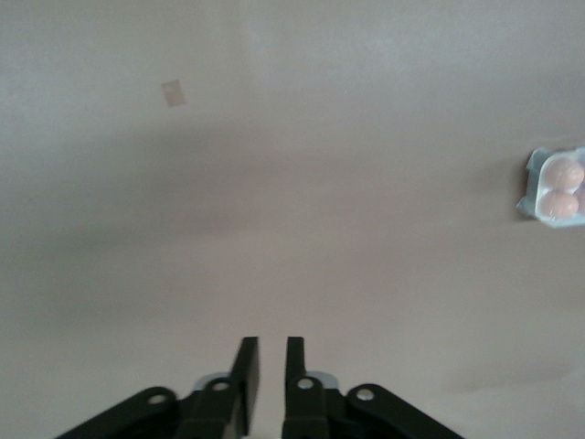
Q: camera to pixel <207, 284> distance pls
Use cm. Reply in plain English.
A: 54.9 cm.
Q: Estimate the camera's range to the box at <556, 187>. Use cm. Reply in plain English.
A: The box at <556, 187> sits about 48.4 cm away.
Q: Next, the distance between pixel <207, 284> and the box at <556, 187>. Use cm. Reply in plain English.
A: That's roughly 52.0 cm.
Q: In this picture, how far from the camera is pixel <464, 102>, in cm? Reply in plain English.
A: Looks like 47.3 cm.
